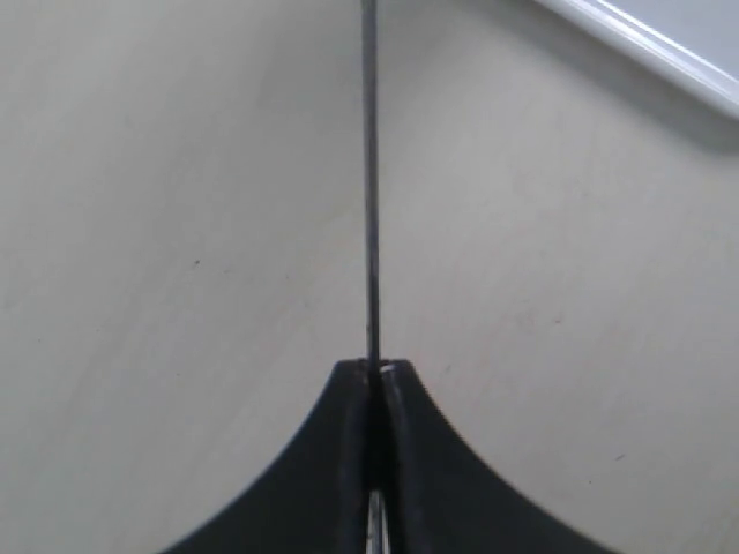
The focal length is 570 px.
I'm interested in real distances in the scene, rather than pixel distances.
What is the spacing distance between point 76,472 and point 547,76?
303 millimetres

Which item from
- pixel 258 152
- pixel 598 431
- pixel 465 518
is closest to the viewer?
pixel 465 518

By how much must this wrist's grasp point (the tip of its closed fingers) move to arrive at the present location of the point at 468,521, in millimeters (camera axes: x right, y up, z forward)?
(10, 2, -56)

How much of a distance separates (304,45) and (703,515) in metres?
0.28

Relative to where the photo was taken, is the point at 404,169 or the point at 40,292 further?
the point at 40,292

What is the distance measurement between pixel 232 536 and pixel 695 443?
0.25 metres

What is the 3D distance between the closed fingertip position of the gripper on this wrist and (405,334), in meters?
0.15

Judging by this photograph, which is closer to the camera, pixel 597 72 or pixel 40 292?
pixel 597 72

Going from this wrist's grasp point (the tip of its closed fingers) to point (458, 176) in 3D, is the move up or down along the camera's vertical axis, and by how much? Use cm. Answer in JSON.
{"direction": "up", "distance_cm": 6.7}

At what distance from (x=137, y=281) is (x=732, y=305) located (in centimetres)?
27.9

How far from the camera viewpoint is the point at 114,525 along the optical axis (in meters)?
0.29

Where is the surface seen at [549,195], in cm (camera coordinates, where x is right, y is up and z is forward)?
(8.3, 2.6, 26.2)

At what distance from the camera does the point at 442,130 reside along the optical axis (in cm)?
27.0

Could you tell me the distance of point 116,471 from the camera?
0.951 ft

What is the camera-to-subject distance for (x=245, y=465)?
280mm

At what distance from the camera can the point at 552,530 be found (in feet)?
0.20

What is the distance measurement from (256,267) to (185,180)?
5.8 cm

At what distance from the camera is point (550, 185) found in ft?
0.86

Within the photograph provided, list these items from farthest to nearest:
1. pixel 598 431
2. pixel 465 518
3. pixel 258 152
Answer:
pixel 258 152 → pixel 598 431 → pixel 465 518

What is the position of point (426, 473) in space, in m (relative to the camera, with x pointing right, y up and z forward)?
(0.008, -0.029, 0.075)

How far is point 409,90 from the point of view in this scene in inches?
10.75

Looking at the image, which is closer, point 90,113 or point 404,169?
point 404,169

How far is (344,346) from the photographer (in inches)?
10.80

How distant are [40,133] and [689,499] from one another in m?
0.36

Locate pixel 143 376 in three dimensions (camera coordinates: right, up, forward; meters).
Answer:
(-0.113, -0.064, 0.289)

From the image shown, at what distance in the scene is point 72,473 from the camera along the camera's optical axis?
294 mm

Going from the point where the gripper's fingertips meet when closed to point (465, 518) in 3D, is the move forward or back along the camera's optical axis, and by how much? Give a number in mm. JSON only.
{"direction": "back", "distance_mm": 55}
